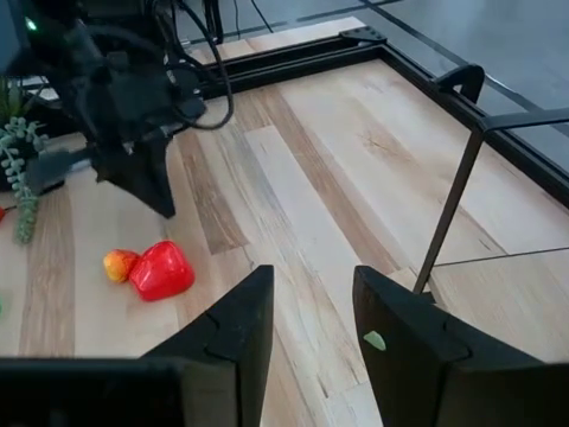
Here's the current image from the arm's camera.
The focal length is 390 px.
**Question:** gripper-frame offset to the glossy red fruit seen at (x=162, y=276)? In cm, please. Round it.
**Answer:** Left 11 cm, down 12 cm, forward 21 cm

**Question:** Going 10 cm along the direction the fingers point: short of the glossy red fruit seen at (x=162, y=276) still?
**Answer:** Yep

